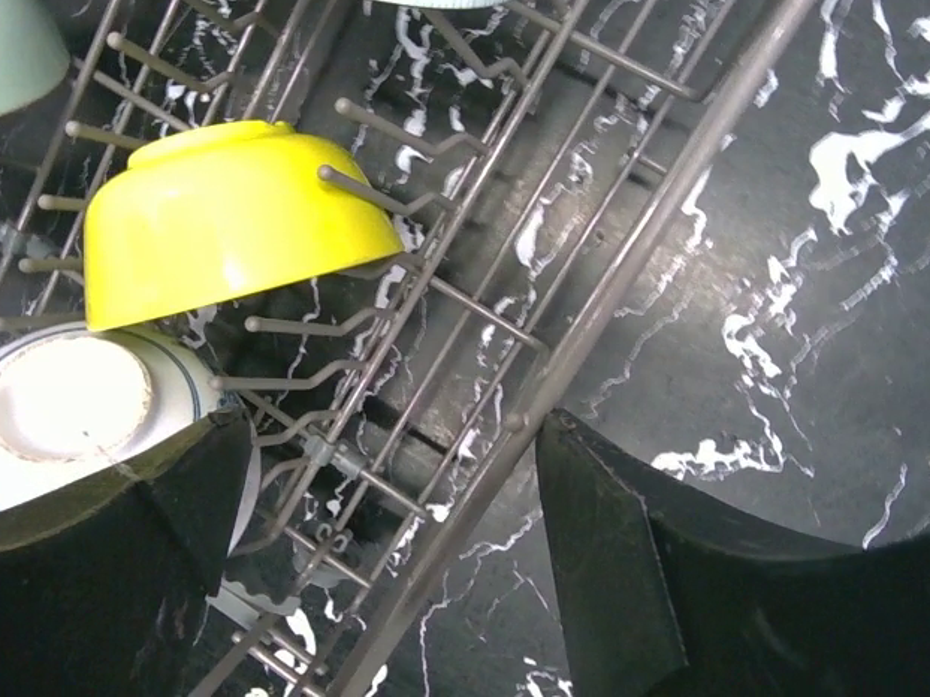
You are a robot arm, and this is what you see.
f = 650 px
left/right distance from the fingertips to the glossy yellow round bowl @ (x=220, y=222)
Answer: Left by 5.1 cm.
How much further along its pointing direction must the tool tip go to reach the level of the glossy yellow round bowl?
Answer: 7.0 cm.
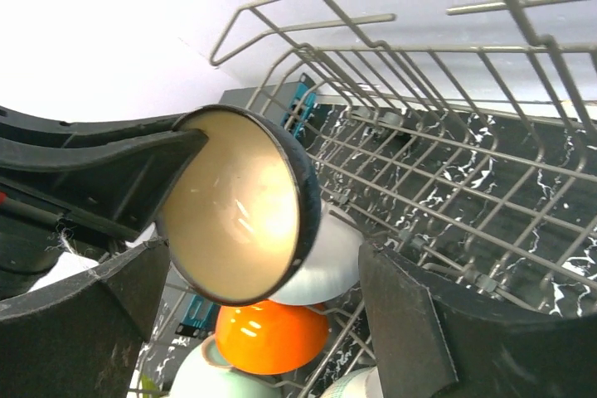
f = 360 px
left/right distance from the fingertips to the white bowl @ (x=327, y=275)
Answer: Right by 5.0 cm.
How much further along its pointing direction must the tool tip go to reach the level of the orange bowl @ (x=270, y=333)?
Answer: 3.6 cm.
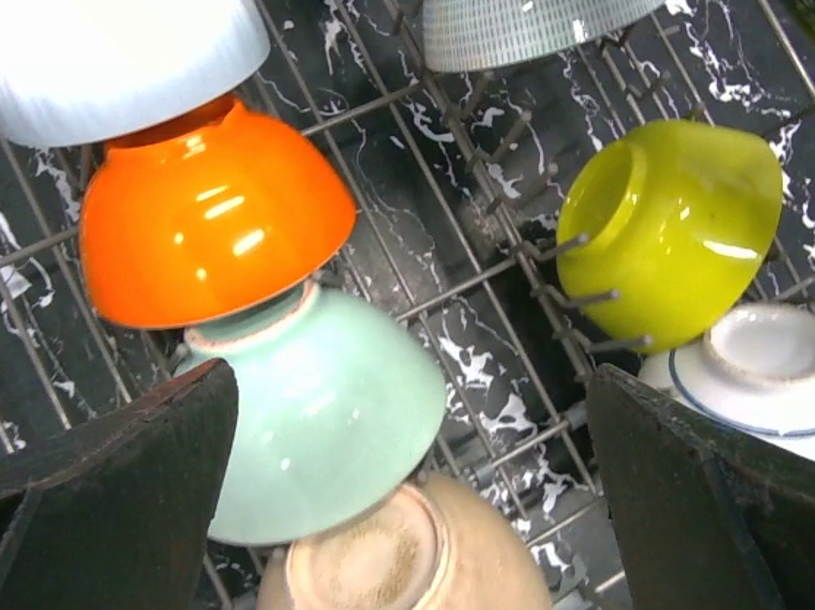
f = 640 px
left/right distance from the fingertips to the white bowl @ (x=114, y=34)
Answer: Left by 10.4 cm.
How much further along its pointing direction must the tool tip go to reach the level of the white bowl @ (x=114, y=34)?
Answer: 12.9 cm.
